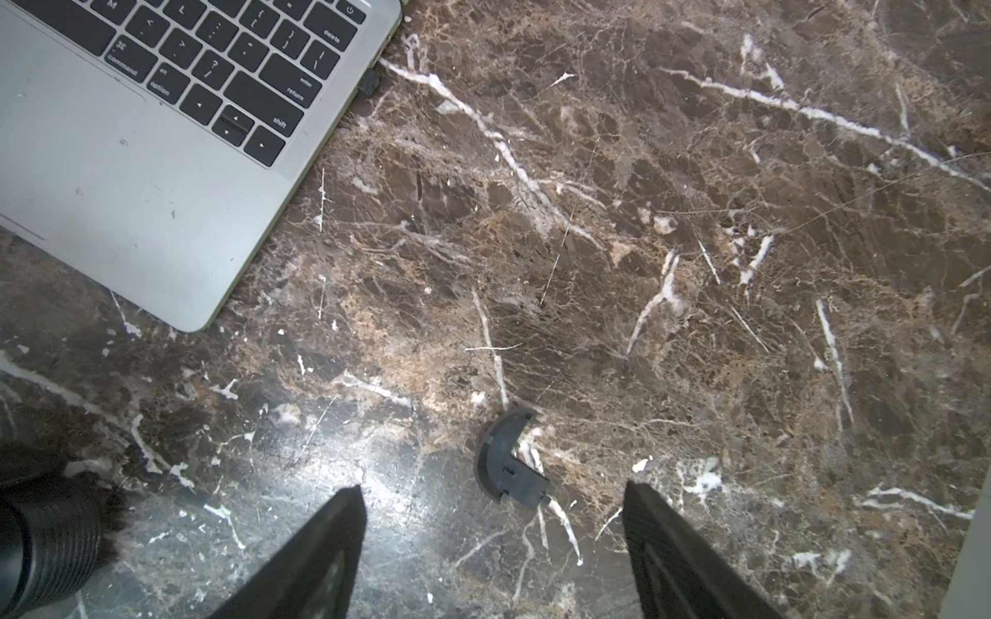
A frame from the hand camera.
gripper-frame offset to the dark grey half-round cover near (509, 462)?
right 8 millimetres; down 84 millimetres; forward 86 millimetres
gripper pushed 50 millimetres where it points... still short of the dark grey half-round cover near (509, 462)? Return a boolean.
true
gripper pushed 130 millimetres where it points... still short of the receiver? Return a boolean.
true
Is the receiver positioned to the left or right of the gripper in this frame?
left
